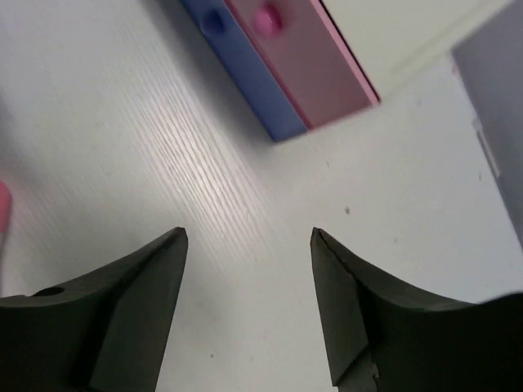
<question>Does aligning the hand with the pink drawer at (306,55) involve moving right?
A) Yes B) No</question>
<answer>A)</answer>
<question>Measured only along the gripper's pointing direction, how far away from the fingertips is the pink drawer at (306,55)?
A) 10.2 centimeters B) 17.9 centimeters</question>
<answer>A)</answer>
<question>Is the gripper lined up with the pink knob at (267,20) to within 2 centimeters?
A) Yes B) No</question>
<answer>B)</answer>
